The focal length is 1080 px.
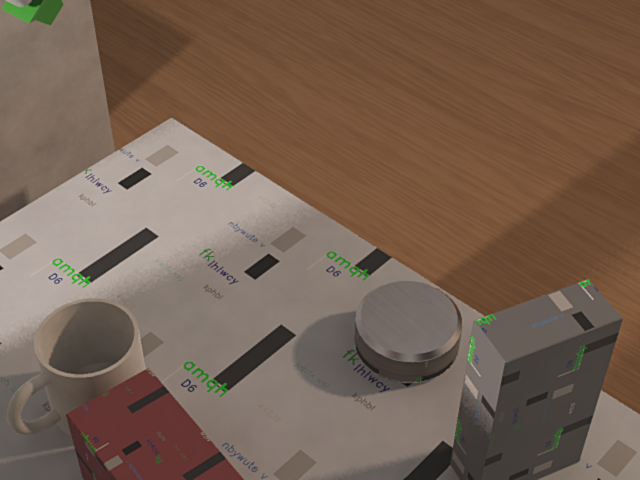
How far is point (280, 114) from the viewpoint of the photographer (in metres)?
2.431

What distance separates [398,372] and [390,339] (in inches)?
1.05

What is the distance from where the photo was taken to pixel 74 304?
813 millimetres

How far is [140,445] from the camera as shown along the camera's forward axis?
72.0cm

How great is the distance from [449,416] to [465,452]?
69mm

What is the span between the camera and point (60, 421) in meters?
0.815

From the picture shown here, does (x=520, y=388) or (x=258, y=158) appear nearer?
(x=520, y=388)

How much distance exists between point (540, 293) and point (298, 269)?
3.900ft

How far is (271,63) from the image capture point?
2569 millimetres

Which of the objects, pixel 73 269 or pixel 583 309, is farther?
pixel 73 269

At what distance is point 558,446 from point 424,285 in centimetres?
17.8

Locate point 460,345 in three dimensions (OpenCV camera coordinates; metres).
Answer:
(0.115, 0.086, 0.886)

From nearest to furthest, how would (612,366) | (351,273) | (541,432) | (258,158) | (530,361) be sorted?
(530,361) → (541,432) → (351,273) → (612,366) → (258,158)

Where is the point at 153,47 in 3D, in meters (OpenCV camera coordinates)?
(-0.401, -0.464, 2.613)

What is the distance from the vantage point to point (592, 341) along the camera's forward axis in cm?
69.5

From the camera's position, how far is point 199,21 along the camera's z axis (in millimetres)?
2693

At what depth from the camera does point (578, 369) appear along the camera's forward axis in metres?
0.711

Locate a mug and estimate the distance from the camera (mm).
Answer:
[78,350], 847 mm
